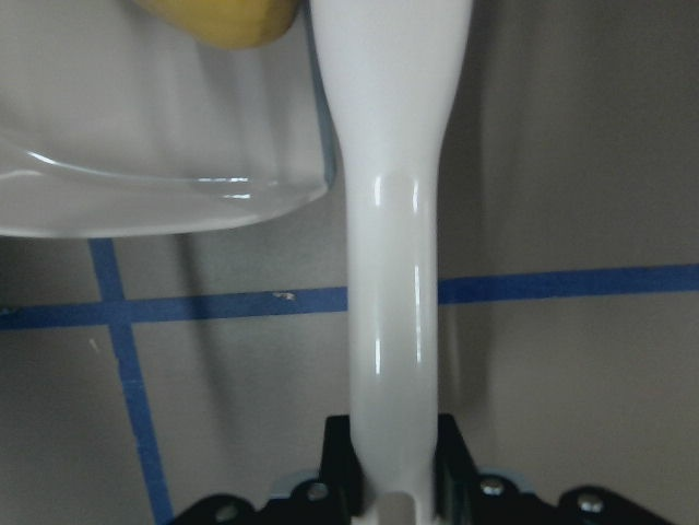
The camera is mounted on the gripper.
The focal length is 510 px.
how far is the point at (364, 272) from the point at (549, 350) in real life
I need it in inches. 3.7
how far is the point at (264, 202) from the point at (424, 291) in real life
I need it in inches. 3.0
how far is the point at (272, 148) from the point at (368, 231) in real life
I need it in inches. 2.5
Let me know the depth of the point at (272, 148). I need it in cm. 17.9
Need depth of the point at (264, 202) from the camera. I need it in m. 0.184
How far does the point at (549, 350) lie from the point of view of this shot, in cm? 19.1
